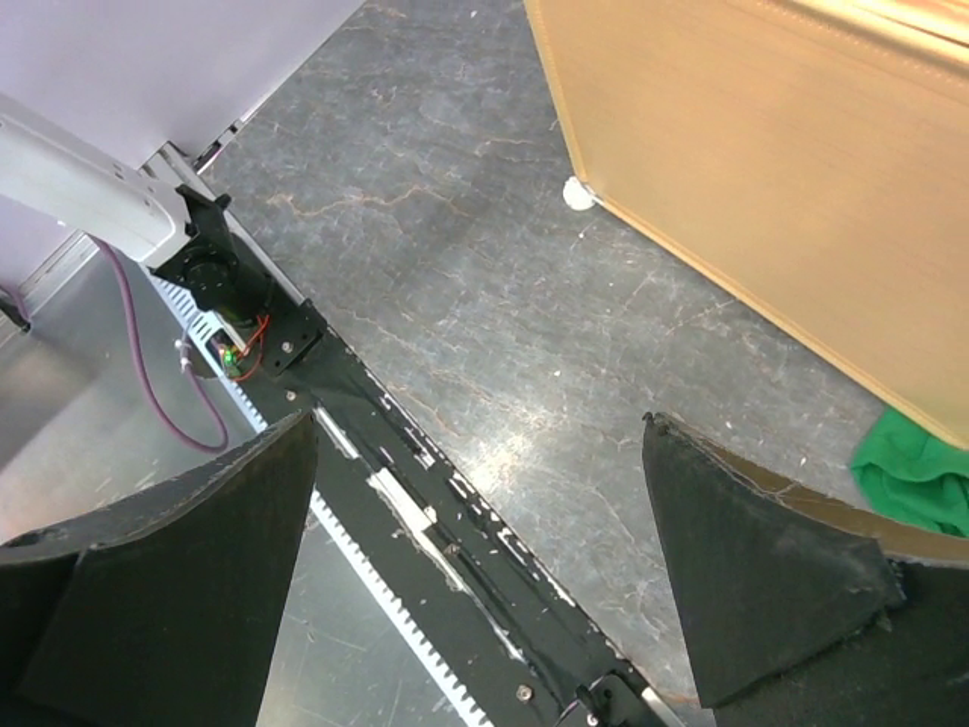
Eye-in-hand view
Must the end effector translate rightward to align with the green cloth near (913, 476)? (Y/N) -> Y.
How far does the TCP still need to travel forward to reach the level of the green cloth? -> 11.4 centimetres.
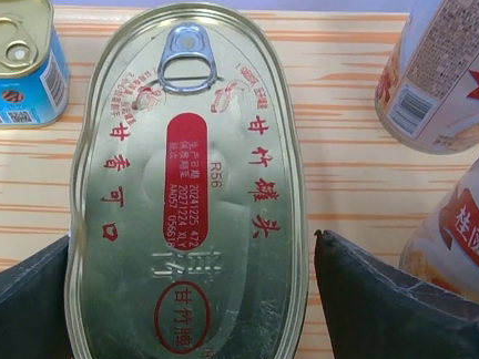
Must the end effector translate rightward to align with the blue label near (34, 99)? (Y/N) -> N.
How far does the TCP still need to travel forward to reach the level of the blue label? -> 9.5 centimetres.
